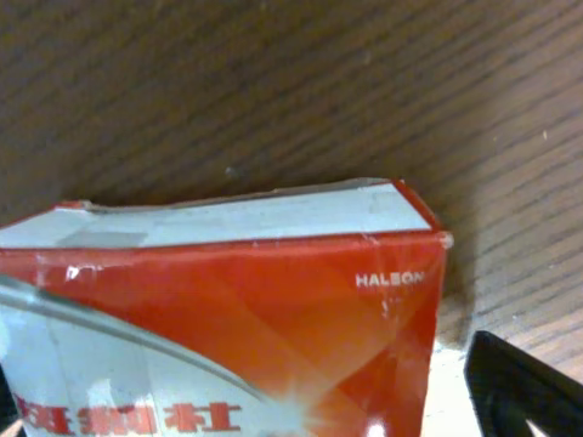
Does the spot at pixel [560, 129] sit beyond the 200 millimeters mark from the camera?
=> No.
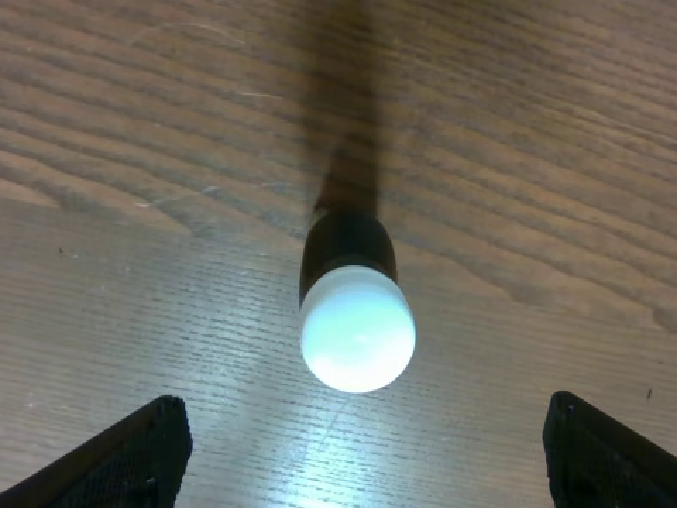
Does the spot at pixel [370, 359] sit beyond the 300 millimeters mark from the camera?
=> No.
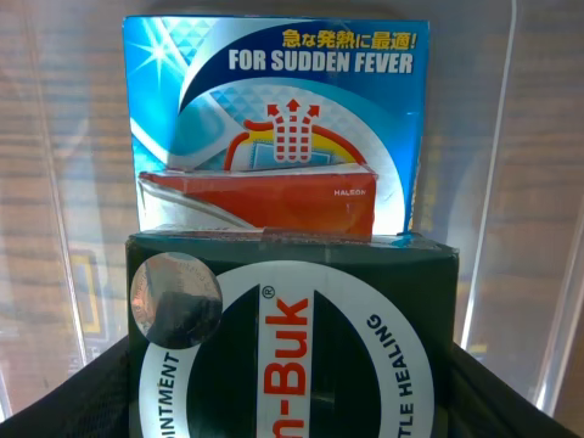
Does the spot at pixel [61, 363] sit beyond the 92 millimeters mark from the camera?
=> Yes.
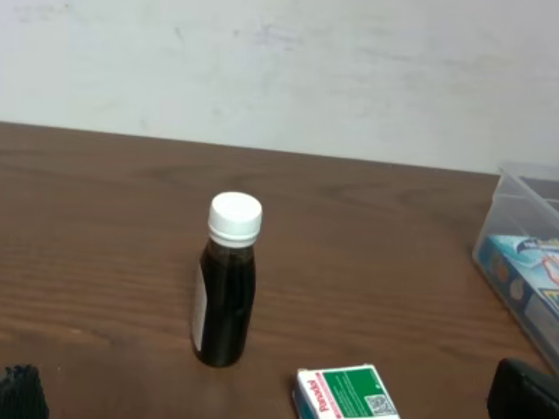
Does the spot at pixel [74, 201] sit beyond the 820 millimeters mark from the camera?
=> No.
